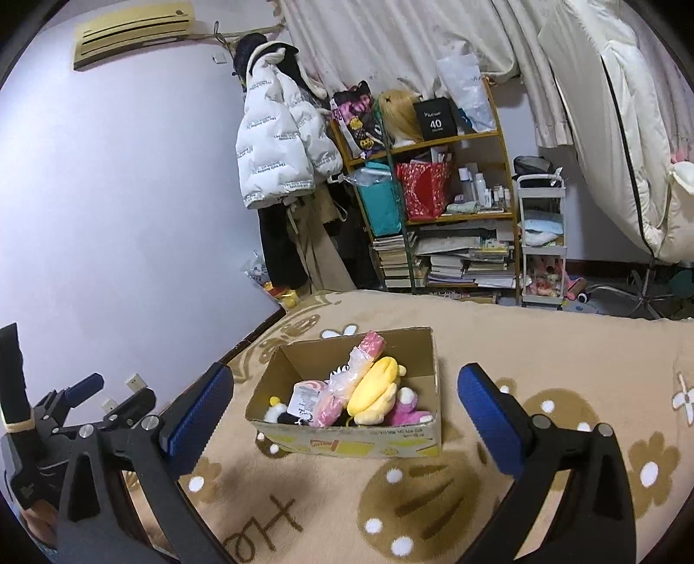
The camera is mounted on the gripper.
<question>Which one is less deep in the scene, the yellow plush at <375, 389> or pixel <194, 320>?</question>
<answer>Going with the yellow plush at <375, 389>.</answer>
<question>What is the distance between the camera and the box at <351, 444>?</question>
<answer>28.9 cm, roughly.</answer>
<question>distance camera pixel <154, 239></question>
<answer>About 102.6 cm from the camera.</answer>
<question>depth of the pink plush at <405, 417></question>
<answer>About 26.9 cm.</answer>
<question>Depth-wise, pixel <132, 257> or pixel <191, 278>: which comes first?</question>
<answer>I'd say pixel <132, 257>.</answer>
